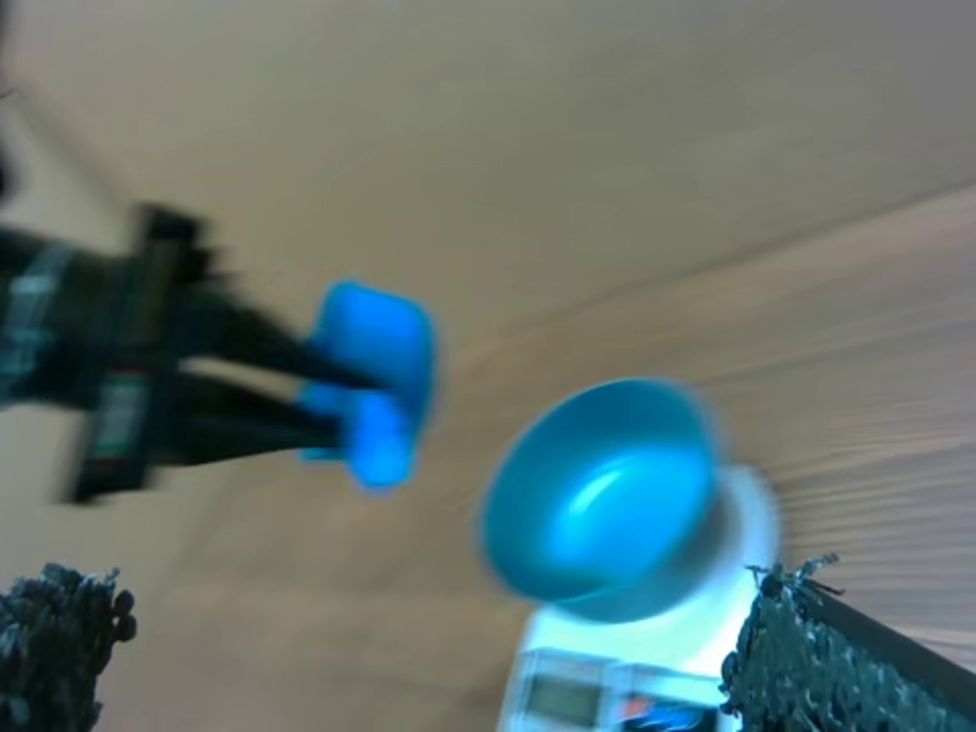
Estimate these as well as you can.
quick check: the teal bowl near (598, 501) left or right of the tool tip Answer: right
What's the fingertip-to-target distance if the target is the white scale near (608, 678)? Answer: 364 millimeters
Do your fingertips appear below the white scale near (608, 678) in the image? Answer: no
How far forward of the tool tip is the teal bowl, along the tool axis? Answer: 330 millimeters
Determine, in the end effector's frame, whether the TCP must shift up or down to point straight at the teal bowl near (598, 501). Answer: down
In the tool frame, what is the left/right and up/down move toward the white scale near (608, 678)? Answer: right by 107 millimeters; down by 272 millimeters
